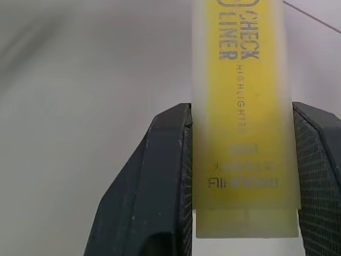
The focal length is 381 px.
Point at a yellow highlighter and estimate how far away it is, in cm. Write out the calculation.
Position in the image: (242, 33)
Opposite edges: (192, 51), (286, 50)
Size in pixels = sqrt((286 - 192)^2 + (51 - 50)^2) = 94 px
True size: about 2.4 cm
Depth = focal length * true size / size in pixels = 381 * 2.4 / 94 = 9.7 cm
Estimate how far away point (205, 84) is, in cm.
9.3
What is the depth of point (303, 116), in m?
0.08
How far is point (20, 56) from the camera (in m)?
0.22
